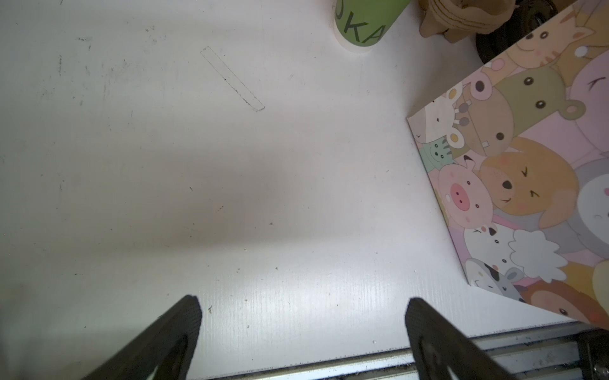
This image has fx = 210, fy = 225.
Q: Between the point at (272, 56) and the point at (527, 249), which is further from where the shot was taken?
A: Between the point at (527, 249) and the point at (272, 56), the greater distance from the camera belongs to the point at (272, 56).
Q: Work out how far the point at (236, 78) is from the point at (242, 172). Use inches.
A: The Euclidean distance from the point at (236, 78) to the point at (242, 172) measures 4.0 inches.
Q: What's the distance from my viewpoint to the point at (242, 172), in inches?
A: Looking through the camera, the point at (242, 172) is about 9.1 inches away.
Q: What's the as-the-crow-flies distance from the point at (272, 56) to the point at (554, 243), in inches?
A: Taking depth into account, the point at (272, 56) and the point at (554, 243) are 12.2 inches apart.
